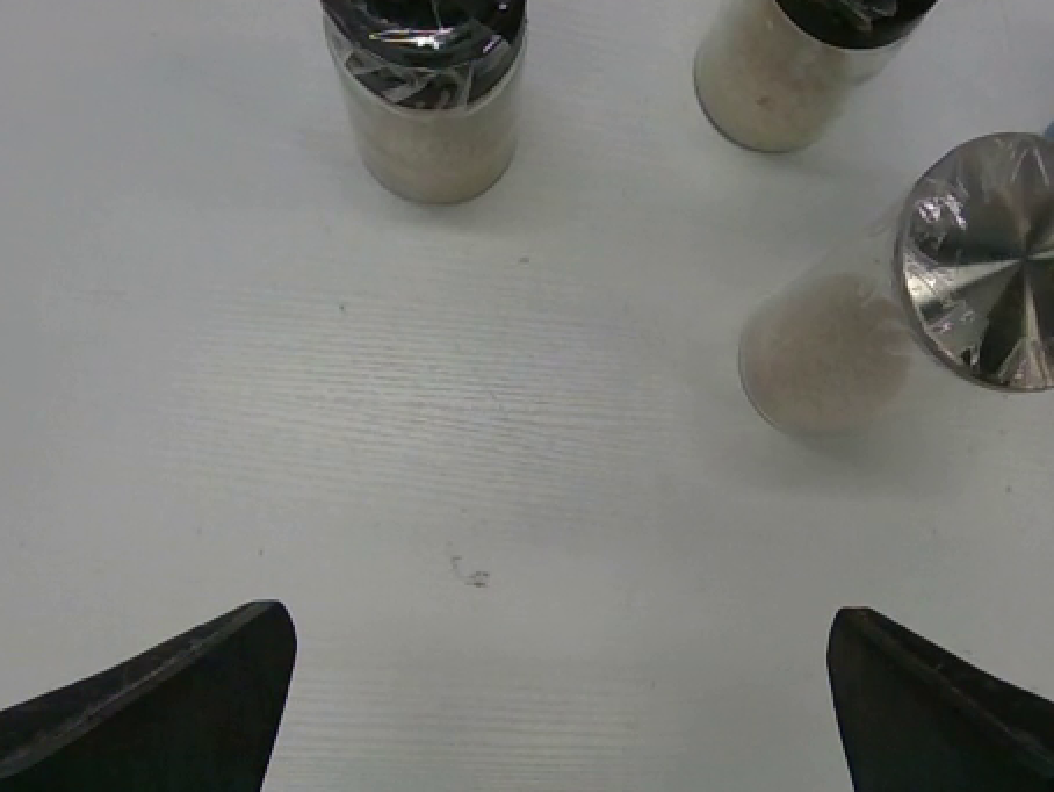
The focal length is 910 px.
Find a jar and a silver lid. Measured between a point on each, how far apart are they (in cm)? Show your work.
Jar: pixel (426, 22), depth ≈ 25.0 cm
Silver lid: pixel (1018, 231), depth ≈ 23.0 cm
Difference across the image ≈ 16.8 cm
Depth difference = 25.0 − 23.0 = 2.0 cm
Distance = √(difference across the image² + depth difference²) = √(16.8² + 2.0²) = 16.9 cm
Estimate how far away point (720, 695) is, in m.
0.373
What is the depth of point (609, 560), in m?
0.368
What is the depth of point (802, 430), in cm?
37.2
